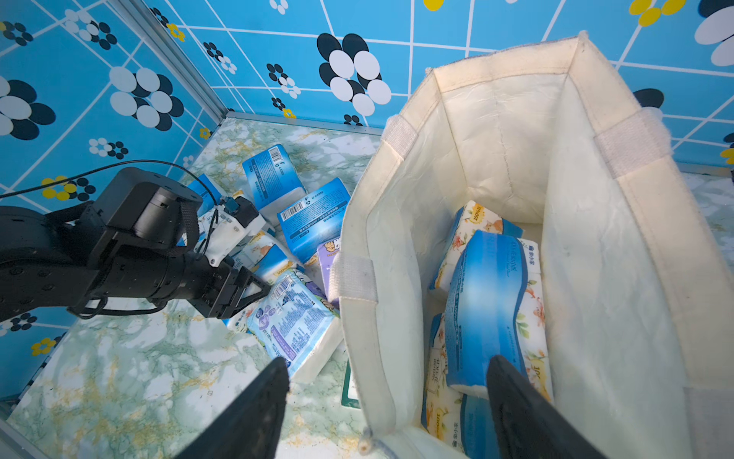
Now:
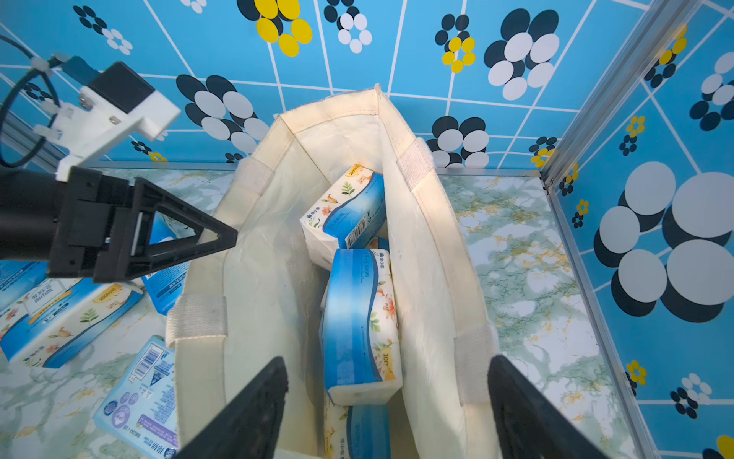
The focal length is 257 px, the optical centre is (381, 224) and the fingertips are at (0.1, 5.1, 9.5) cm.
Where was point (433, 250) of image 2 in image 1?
[642, 261]
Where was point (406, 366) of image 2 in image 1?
[557, 385]
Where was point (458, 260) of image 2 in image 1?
[704, 286]
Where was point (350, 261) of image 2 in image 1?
[494, 247]
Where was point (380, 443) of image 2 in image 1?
[492, 439]
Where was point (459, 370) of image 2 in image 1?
[699, 434]
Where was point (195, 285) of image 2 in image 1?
[348, 244]
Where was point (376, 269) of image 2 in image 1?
[525, 264]
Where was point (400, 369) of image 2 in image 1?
[551, 388]
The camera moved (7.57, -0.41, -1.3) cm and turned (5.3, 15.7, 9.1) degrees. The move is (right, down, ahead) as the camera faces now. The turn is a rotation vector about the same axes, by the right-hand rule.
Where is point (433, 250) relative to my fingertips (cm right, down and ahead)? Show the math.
In image 1: (642, 261)
Lens distortion: small
Without the rotation = (642, 261) rotated by (-5.3, -15.7, -9.1) degrees = (533, 247)
Disparity in x = 533 − 433 = 100 px
Pixels from centre = 533 − 381 = 152 px
Depth = (focal length × move right − pixels from centre × move ahead) / disparity = (257 × 7.57 − 152 × (-1.3)) / 100 = (1945.49 − (-197.6)) / 100 = 2143.09 / 100 = 21.4 cm
Right of the camera ≈ 4.4 cm
Down from the camera ≈ 2.0 cm
From the fingertips = (right, down, depth) − fingertips = (4.4, 2.0, 21.4) − (0.1, 5.1, 9.5) = (4.3, -3.1, 11.9) cm
Between the fingers? no
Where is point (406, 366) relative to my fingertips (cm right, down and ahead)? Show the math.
In image 1: (557, 385)
Lens distortion: small
Without the rotation = (557, 385) rotated by (-5.3, -15.7, -9.1) degrees = (496, 371)
Disparity in x = 496 − 406 = 90 px
Pixels from centre = 496 − 381 = 115 px
Depth = (focal length × move right − pixels from centre × move ahead) / disparity = (257 × 7.57 − 115 × (-1.3)) / 90 = (1945.49 − (-149.5)) / 90 = 2094.99 / 90 = 23.3 cm
Right of the camera ≈ 2.3 cm
Down from the camera ≈ 12.0 cm
From the fingertips = (right, down, depth) − fingertips = (2.3, 12.0, 23.3) − (0.1, 5.1, 9.5) = (2.2, 6.9, 13.8) cm
Between the fingers? no
